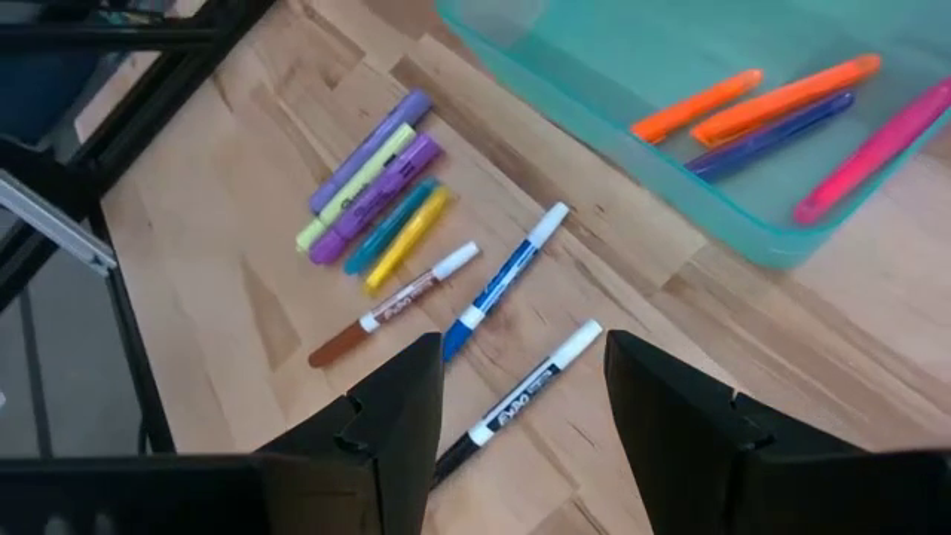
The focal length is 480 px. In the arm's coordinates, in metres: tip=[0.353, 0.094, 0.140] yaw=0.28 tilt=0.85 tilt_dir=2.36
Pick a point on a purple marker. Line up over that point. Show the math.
Purple marker: pixel (413, 104)
Going straight down, the gripper lands at: (656, 401)
Offset right in the picture ≈ -0.141 m
Offset up in the picture ≈ 0.209 m
Picture right, in the arm's axes = (cos(yaw), sin(yaw)) = (cos(0.28), sin(0.28)) = (0.961, 0.276)
Picture up, in the arm's axes = (-sin(yaw), cos(yaw)) = (-0.276, 0.961)
Move = offset right × picture right + offset up × picture up = -0.141 × (0.961, 0.276) + 0.209 × (-0.276, 0.961) = (-0.193, 0.162) m
Goal = tip + move = (0.353, 0.094) + (-0.193, 0.162) = (0.160, 0.256) m
Distance to move = √((-0.193)² + 0.162²) = 0.252 m
Lined up to begin with (within 0.02 m)? 0.252 ≥ 0.02, so no
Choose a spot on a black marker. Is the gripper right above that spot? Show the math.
Black marker: pixel (502, 413)
Going straight down, the gripper lands at: (656, 401)
Offset right in the picture ≈ -0.075 m
Offset up in the picture ≈ -0.004 m
Picture right, in the arm's axes = (cos(yaw), sin(yaw)) = (cos(0.28), sin(0.28)) = (0.961, 0.276)
Picture up, in the arm's axes = (-sin(yaw), cos(yaw)) = (-0.276, 0.961)
Move = offset right × picture right + offset up × picture up = -0.075 × (0.961, 0.276) + (-0.004) × (-0.276, 0.961) = (-0.071, -0.025) m
Goal = tip + move = (0.353, 0.094) + (-0.071, -0.025) = (0.282, 0.069) m
Distance to move = √((-0.071)² + (-0.025)²) = 0.075 m
Lined up (within 0.02 m)? 0.075 ≥ 0.02, so no
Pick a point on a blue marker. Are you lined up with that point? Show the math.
Blue marker: pixel (461, 332)
Going straight down, the gripper lands at: (656, 401)
Offset right in the picture ≈ -0.101 m
Offset up in the picture ≈ 0.040 m
Picture right, in the arm's axes = (cos(yaw), sin(yaw)) = (cos(0.28), sin(0.28)) = (0.961, 0.276)
Picture up, in the arm's axes = (-sin(yaw), cos(yaw)) = (-0.276, 0.961)
Move = offset right × picture right + offset up × picture up = -0.101 × (0.961, 0.276) + 0.040 × (-0.276, 0.961) = (-0.108, 0.011) m
Goal = tip + move = (0.353, 0.094) + (-0.108, 0.011) = (0.245, 0.105) m
Distance to move = √((-0.108)² + 0.011²) = 0.109 m
Lined up (within 0.02 m)? 0.109 ≥ 0.02, so no
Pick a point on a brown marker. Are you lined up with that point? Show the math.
Brown marker: pixel (424, 283)
Going straight down, the gripper lands at: (656, 401)
Offset right in the picture ≈ -0.127 m
Offset up in the picture ≈ 0.074 m
Picture right, in the arm's axes = (cos(yaw), sin(yaw)) = (cos(0.28), sin(0.28)) = (0.961, 0.276)
Picture up, in the arm's axes = (-sin(yaw), cos(yaw)) = (-0.276, 0.961)
Move = offset right × picture right + offset up × picture up = -0.127 × (0.961, 0.276) + 0.074 × (-0.276, 0.961) = (-0.142, 0.036) m
Goal = tip + move = (0.353, 0.094) + (-0.142, 0.036) = (0.211, 0.130) m
Distance to move = √((-0.142)² + 0.036²) = 0.146 m
Lined up (within 0.02 m)? 0.146 ≥ 0.02, so no
